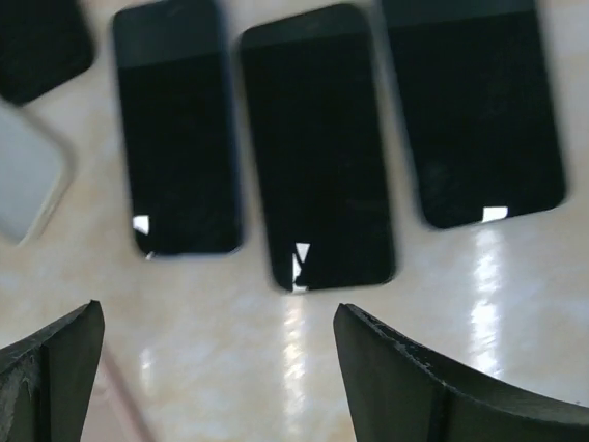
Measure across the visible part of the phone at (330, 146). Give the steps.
Actual size ≈ 6.6 cm
Edges: (255, 155), (381, 141)
Size in the image = √((381 - 255)² + (155 - 141)²) = 127 px
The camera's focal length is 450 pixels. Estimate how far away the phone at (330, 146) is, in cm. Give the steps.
Distance from the camera = focal length × actual size / size in the image = 450 × 6.6 / 127 = 23.4 cm
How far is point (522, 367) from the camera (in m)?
0.23
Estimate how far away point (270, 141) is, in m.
0.25
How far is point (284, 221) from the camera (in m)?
0.25
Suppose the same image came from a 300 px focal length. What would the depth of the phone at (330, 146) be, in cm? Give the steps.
Distance from the camera = focal length × actual size / size in the image = 300 × 6.6 / 127 = 15.6 cm
